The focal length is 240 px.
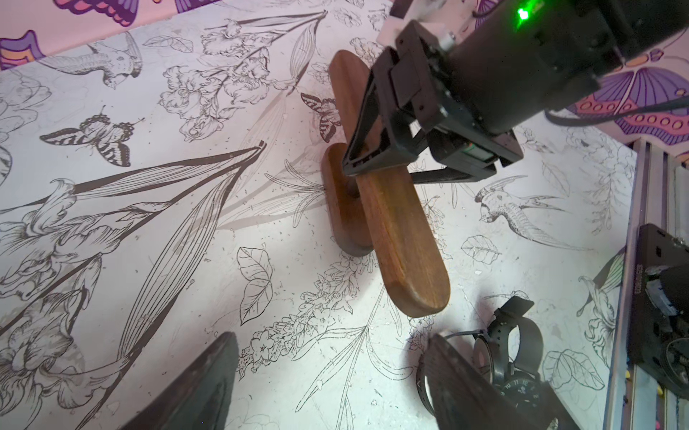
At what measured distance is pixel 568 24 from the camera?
9.9 cm

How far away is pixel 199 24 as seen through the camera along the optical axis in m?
0.39

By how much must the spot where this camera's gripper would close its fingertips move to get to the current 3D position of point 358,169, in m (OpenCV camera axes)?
(0.018, -0.079, 0.085)

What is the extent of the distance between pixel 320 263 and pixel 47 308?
0.22 metres

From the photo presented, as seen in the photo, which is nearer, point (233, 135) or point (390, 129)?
point (390, 129)

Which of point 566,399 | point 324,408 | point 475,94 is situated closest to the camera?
point 475,94

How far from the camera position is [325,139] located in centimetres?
31.8

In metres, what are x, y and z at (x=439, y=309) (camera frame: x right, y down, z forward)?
(0.065, 0.057, 0.149)

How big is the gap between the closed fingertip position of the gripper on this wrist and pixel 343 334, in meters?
0.14

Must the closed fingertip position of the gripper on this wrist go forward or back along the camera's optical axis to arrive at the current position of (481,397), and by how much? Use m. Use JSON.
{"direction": "back", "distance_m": 0.032}

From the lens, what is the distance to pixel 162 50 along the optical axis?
1.130 feet

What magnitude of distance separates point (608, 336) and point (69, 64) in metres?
0.70

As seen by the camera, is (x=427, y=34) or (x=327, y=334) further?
(x=327, y=334)

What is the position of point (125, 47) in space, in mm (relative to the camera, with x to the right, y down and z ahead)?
(-288, -213, 335)

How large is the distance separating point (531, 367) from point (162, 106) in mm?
459

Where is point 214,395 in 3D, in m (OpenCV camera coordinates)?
(-0.039, 0.057, 0.079)

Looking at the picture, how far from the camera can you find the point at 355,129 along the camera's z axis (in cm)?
18.7

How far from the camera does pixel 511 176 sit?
344 mm

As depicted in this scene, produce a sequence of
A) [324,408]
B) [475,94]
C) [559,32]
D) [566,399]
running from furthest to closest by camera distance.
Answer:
[566,399] > [324,408] > [475,94] > [559,32]

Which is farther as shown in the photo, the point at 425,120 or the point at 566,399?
the point at 566,399

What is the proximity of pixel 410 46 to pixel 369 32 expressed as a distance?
1.302ft

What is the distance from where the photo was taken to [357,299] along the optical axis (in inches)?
9.21

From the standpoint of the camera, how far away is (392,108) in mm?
143

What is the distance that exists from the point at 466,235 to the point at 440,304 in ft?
0.55

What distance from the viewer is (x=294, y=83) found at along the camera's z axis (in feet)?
1.17

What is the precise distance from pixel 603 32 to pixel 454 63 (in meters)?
0.06

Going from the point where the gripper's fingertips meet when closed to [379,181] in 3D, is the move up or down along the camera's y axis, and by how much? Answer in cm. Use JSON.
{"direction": "up", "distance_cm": 7.0}
